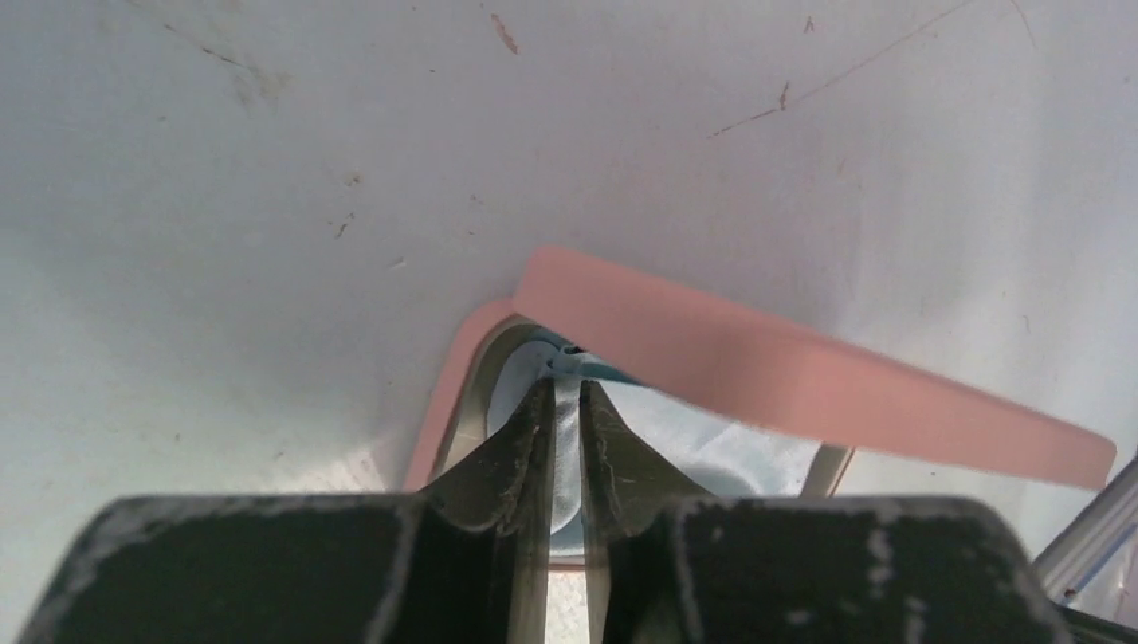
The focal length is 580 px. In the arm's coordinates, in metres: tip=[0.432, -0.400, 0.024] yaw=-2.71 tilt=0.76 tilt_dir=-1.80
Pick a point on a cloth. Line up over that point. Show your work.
Cloth: pixel (699, 443)
Spot straight below the gripper: (553, 384)
Error right in the picture ≈ 0.051 m
Error up in the picture ≈ -0.030 m
Picture right, in the arm's axes = (cos(yaw), sin(yaw)) = (cos(-2.71), sin(-2.71)) = (-0.908, -0.418)
Picture up, in the arm's axes = (-sin(yaw), cos(yaw)) = (0.418, -0.908)
Move = error right × picture right + error up × picture up = 0.051 × (-0.908, -0.418) + (-0.030) × (0.418, -0.908) = (-0.059, 0.006) m
Goal = tip + move = (0.432, -0.400) + (-0.059, 0.006) = (0.373, -0.394) m
Distance to move = √((-0.059)² + 0.006²) = 0.059 m
Lined up to begin with (within 0.02 m)? 0.059 ≥ 0.02, so no
